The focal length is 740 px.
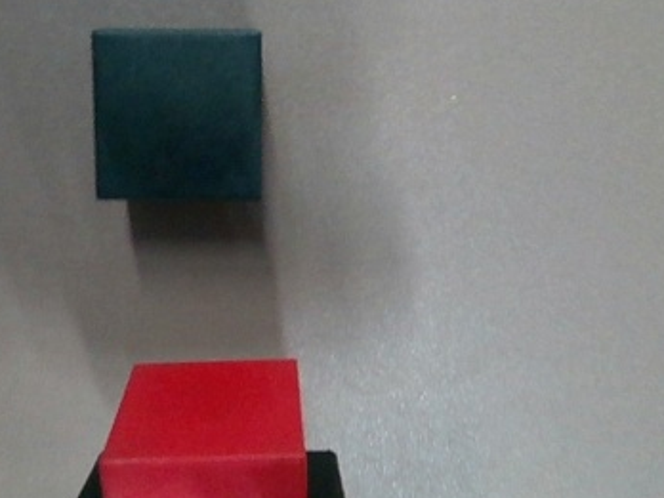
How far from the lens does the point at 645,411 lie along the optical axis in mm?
208

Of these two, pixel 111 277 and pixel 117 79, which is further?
pixel 111 277

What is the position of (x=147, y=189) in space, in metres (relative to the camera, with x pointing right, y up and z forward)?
(-0.038, 0.012, 0.149)

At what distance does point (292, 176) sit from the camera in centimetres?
18.6

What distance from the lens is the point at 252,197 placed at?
0.152 meters

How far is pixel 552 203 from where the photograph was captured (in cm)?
19.4

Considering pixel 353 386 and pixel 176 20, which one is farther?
pixel 353 386

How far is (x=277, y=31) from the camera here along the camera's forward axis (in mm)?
179

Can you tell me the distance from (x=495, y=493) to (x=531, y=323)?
48mm

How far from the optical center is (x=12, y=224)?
7.13 inches

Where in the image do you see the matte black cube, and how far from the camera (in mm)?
(180, 115), 147 mm

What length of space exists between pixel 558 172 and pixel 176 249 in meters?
0.099

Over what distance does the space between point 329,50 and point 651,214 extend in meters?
0.094

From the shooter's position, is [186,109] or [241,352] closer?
[186,109]

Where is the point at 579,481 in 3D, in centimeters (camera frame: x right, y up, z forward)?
(6.7, -6.3, 21.0)

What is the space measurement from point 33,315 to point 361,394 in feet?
0.290

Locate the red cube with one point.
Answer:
(207, 495)

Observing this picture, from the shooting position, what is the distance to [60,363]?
0.620ft

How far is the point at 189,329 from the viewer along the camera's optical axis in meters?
0.191
